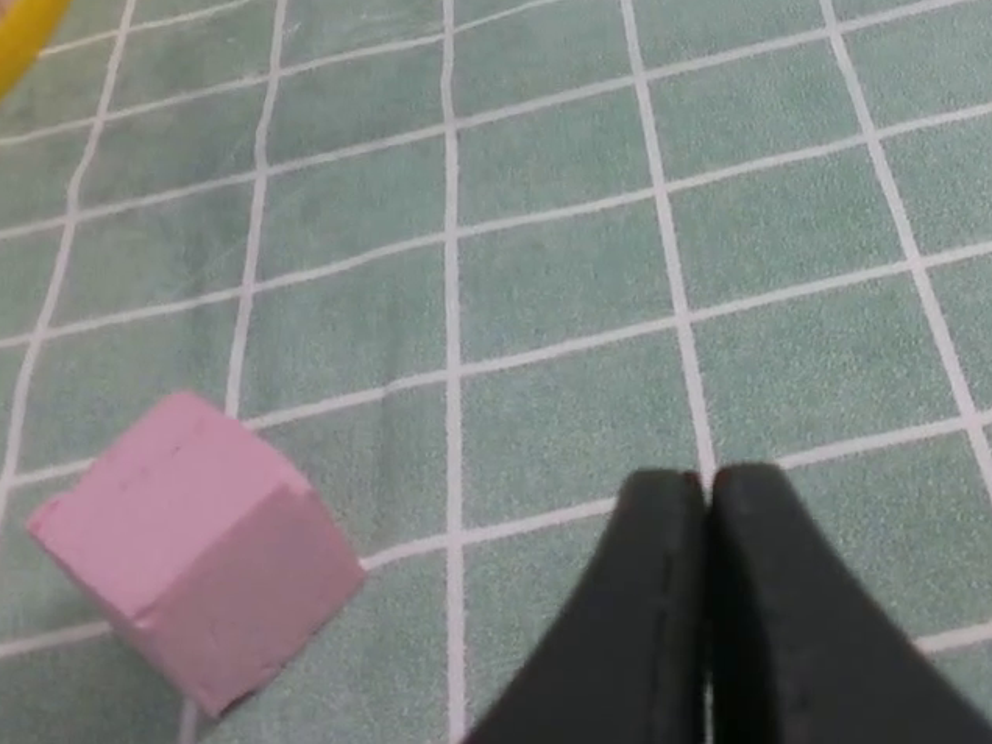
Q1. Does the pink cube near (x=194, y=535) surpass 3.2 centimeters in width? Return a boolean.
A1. true

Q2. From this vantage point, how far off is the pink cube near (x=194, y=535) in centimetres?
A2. 23.6 centimeters.

